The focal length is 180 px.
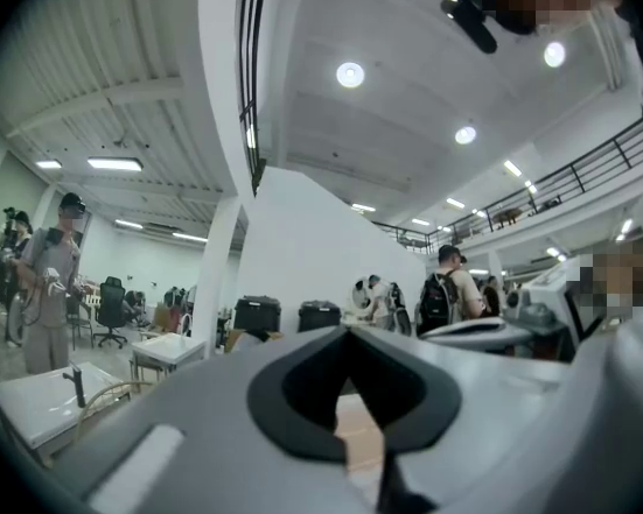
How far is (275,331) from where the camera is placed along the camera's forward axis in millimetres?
2227

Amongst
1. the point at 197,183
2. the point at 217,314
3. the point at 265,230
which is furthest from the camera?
the point at 265,230

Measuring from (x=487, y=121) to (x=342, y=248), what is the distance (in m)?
5.526

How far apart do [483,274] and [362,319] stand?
6331 mm

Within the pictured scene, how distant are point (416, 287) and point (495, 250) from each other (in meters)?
2.560

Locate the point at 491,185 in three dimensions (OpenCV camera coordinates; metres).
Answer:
(6.852, -2.786, 4.788)

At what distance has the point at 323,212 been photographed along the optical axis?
11.501ft

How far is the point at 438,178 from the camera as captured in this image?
542.9cm

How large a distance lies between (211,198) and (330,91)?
3914mm

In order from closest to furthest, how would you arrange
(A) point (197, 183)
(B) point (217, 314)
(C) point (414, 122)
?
(B) point (217, 314)
(A) point (197, 183)
(C) point (414, 122)

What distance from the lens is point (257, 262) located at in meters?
2.997

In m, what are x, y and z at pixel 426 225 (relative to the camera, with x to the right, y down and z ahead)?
(5.677, -1.656, 8.361)

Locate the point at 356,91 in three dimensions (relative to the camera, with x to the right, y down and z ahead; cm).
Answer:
(77.0, -418.8, 326.1)

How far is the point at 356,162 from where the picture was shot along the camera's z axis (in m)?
5.798

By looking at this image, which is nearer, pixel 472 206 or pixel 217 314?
pixel 217 314

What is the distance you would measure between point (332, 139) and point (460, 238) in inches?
219.24

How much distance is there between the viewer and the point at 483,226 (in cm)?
413.8

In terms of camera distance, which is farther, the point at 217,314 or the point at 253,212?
the point at 253,212

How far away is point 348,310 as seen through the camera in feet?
10.427

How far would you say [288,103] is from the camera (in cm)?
351.4

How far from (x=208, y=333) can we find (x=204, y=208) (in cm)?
256.6

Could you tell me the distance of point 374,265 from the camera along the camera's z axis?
3.534 meters

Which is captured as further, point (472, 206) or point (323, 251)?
point (472, 206)
